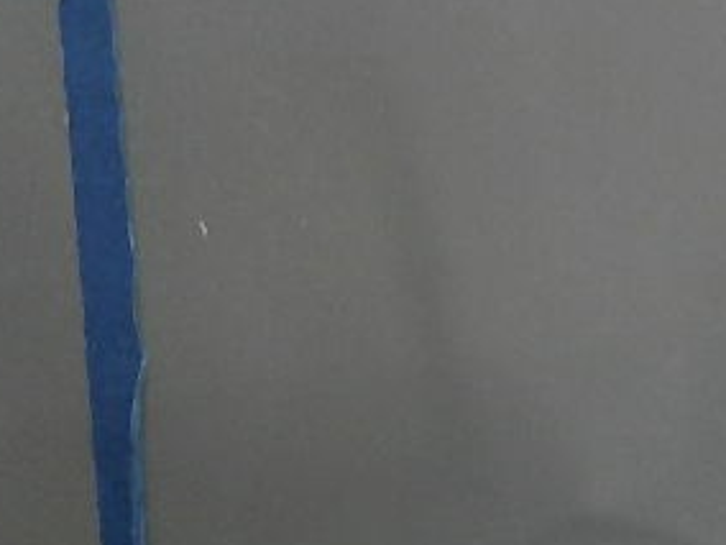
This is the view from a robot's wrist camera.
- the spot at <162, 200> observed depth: 212 mm
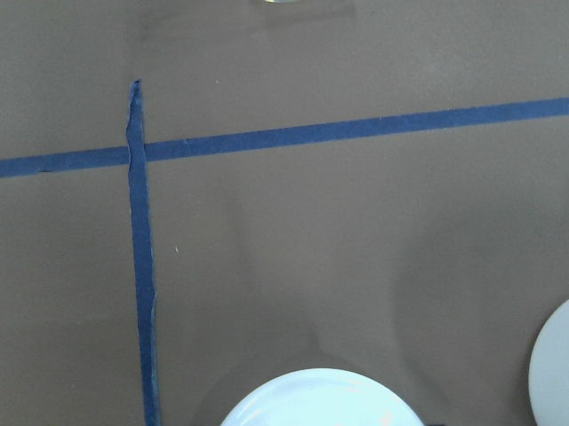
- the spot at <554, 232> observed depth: 210 mm
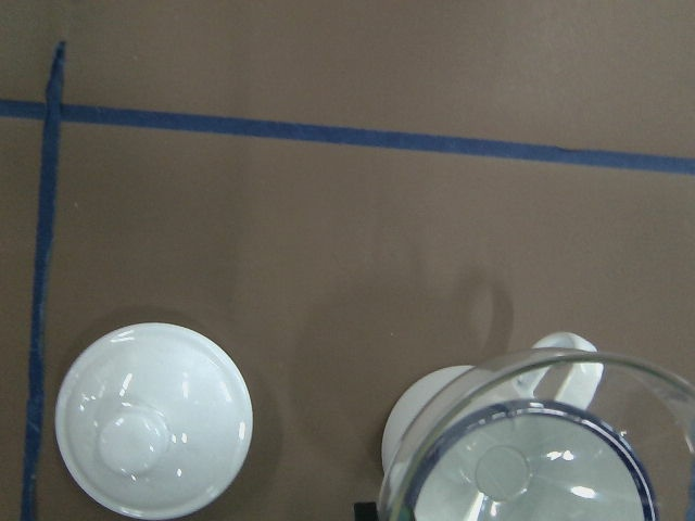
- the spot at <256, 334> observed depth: 297 mm
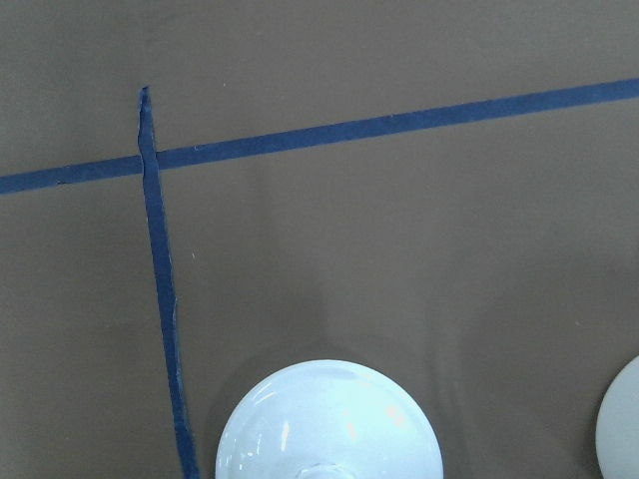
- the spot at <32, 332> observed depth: 246 mm
